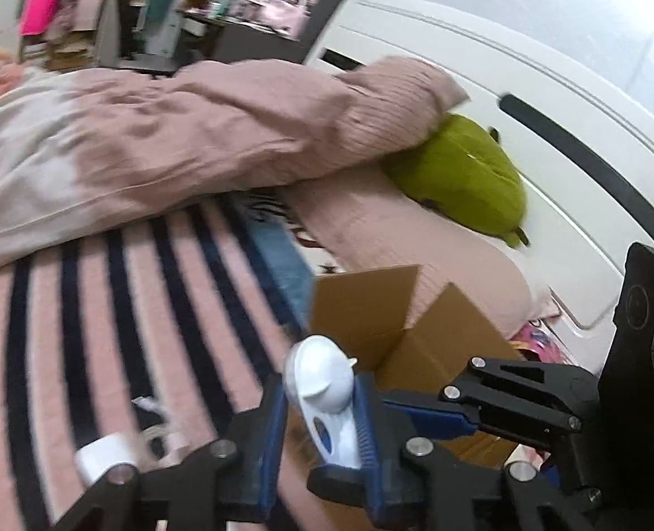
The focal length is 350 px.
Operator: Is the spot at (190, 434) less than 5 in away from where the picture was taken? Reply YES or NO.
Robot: NO
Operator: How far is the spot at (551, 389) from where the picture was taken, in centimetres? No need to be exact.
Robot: Roughly 12 cm from the viewpoint.
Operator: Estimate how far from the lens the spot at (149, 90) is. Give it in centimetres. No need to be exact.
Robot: The camera is 47 cm from the spot at (149, 90).
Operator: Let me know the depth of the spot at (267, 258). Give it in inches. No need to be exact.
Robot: The camera is 20 in from the spot at (267, 258).
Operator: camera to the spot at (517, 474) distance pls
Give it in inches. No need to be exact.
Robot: The camera is 2 in from the spot at (517, 474).
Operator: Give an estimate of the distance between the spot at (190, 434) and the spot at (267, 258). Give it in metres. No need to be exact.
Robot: I get 0.30 m.
